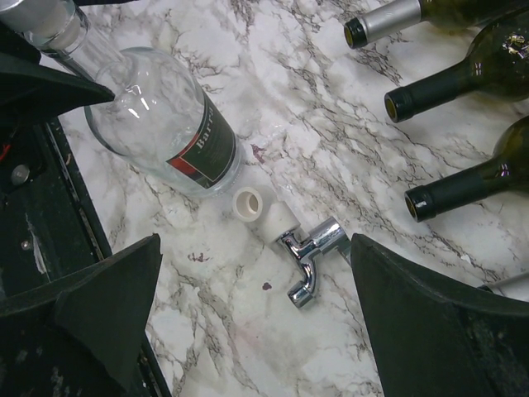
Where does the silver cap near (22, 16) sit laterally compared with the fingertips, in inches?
Probably 4.4 inches left.

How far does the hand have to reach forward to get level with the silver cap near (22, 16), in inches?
It's 3.5 inches.

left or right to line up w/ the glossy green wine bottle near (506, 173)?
Right, that's it.

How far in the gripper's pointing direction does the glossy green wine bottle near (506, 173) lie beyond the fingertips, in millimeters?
Something like 97 millimeters.

